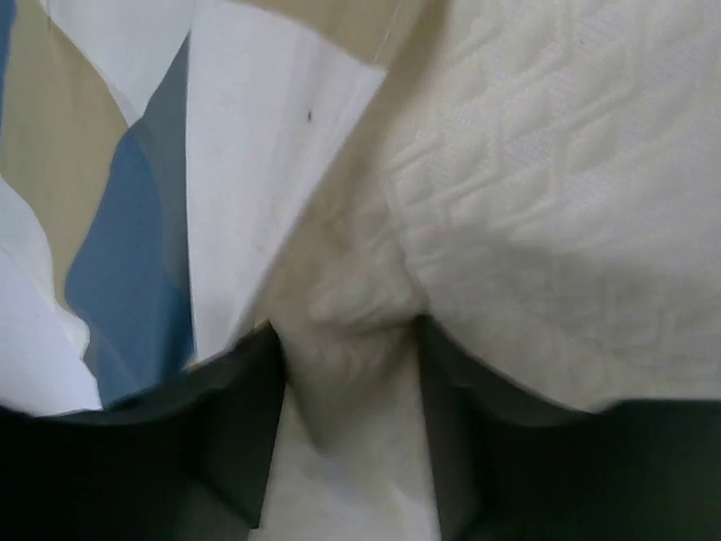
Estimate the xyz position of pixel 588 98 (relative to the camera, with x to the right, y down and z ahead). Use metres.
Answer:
(0.050, -0.039, 0.101)

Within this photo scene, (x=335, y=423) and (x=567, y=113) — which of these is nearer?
(x=567, y=113)

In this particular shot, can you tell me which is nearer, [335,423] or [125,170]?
[335,423]

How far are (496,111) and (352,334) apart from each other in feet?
0.248

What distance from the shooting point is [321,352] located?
136 millimetres

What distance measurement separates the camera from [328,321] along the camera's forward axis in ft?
0.449

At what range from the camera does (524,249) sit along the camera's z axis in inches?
4.82

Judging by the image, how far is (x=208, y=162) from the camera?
153mm

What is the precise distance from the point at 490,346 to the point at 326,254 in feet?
0.184

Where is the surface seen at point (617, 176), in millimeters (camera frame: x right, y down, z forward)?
(58, -21, 104)

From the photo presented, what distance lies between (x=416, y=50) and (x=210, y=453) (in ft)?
0.326

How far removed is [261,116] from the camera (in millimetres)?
138

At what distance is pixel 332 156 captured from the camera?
0.412ft

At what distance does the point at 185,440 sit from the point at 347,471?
9.5 cm

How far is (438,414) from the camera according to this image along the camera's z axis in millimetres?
97

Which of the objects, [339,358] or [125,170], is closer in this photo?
[339,358]

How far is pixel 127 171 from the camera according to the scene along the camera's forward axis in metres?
0.201
